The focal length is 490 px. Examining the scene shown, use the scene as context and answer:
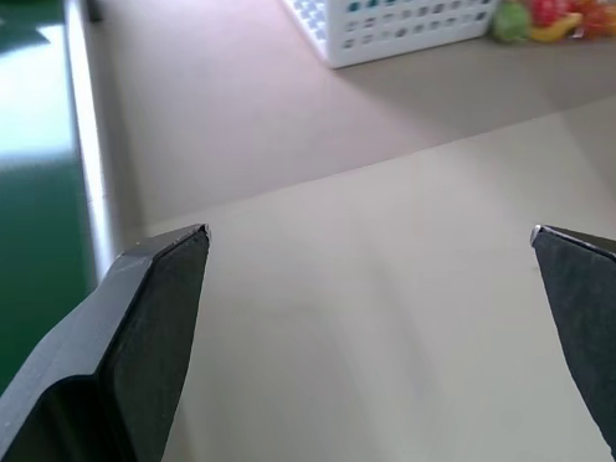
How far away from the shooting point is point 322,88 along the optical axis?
0.36 meters

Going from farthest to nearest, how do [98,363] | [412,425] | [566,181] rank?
[566,181] → [412,425] → [98,363]

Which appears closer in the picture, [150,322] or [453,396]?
[150,322]

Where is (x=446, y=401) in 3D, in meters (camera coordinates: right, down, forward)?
(0.066, 0.082, 0.233)

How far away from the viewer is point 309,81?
367mm

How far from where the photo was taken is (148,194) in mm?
303

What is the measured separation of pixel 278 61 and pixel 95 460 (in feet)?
1.16

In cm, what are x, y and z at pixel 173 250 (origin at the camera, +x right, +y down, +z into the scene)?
(-2.3, 0.3, 8.6)

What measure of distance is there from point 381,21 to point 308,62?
64mm

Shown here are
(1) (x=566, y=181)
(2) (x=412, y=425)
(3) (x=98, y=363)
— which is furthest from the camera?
(1) (x=566, y=181)

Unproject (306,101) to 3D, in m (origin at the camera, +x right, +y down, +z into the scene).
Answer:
(-0.001, -0.095, 0.354)

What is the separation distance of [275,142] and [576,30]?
27.1 centimetres

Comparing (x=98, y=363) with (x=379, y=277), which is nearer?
(x=98, y=363)

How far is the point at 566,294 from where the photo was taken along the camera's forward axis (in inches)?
3.51

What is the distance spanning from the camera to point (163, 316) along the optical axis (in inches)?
3.05

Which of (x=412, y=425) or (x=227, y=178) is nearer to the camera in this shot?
(x=412, y=425)

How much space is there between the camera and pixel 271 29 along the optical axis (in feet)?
1.32

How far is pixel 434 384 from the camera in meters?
0.24

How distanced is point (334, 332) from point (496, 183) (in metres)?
0.14

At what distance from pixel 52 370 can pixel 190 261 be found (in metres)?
0.04

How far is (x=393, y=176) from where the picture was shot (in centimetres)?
31.4

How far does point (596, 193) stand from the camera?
0.991 feet

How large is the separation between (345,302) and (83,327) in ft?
0.68
